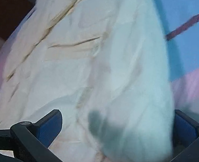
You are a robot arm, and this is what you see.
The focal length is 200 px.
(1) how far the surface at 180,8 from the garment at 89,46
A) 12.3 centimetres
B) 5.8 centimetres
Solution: A
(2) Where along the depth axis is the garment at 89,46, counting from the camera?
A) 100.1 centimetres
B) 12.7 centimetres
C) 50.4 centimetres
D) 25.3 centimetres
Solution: D
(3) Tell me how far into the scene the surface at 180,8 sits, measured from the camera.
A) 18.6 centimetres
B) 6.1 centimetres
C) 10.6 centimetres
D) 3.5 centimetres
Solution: A
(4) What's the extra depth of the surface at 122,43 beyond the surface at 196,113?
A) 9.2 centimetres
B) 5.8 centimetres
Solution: B
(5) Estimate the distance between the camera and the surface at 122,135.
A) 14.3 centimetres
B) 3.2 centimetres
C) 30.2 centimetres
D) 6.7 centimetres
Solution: A
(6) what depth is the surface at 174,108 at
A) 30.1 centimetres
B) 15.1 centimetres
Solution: B
